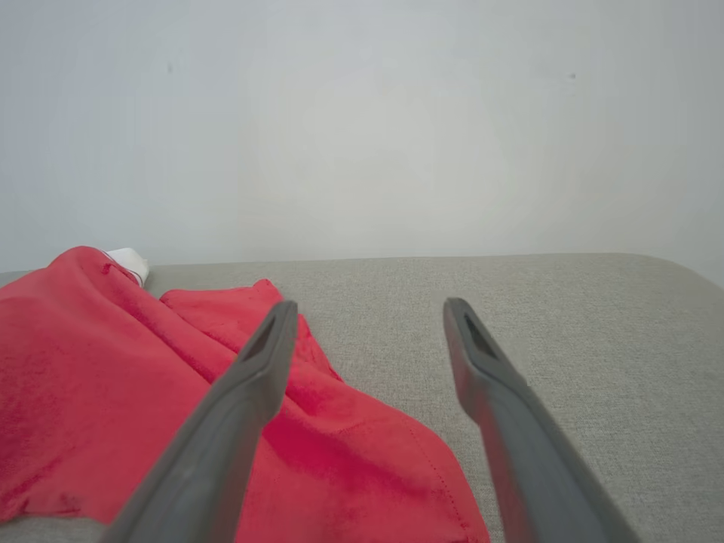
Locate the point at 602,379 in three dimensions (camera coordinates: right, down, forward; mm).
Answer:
(168, 75, 240)

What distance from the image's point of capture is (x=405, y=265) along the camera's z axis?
1.435 feet

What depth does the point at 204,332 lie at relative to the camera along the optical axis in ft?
0.961

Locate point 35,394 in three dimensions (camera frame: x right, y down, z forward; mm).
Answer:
(-212, 79, 236)

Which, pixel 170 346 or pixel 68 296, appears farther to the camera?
pixel 68 296

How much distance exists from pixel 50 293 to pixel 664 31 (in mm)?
739

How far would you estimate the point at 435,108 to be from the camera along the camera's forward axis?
53.4cm

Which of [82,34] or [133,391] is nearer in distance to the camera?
[133,391]

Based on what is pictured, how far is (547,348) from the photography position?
0.272 m

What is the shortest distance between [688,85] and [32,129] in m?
0.994

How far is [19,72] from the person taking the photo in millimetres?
590

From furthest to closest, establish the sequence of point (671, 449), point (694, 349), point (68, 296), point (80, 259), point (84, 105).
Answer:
point (84, 105), point (80, 259), point (68, 296), point (694, 349), point (671, 449)

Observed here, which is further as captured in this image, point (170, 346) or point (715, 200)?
point (715, 200)

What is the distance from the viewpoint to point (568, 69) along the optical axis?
491mm

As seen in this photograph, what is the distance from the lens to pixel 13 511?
19.2 cm

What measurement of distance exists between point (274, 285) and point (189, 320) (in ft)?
0.368

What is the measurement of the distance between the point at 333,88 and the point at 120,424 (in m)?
0.490

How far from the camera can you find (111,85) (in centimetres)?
58.3

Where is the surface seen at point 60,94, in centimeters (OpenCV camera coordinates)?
(-46.9, -27.5, 59.7)

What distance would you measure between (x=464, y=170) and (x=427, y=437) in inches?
18.10

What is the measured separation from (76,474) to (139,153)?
552 millimetres

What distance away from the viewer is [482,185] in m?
0.564

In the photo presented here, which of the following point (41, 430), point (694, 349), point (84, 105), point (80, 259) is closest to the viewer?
point (41, 430)
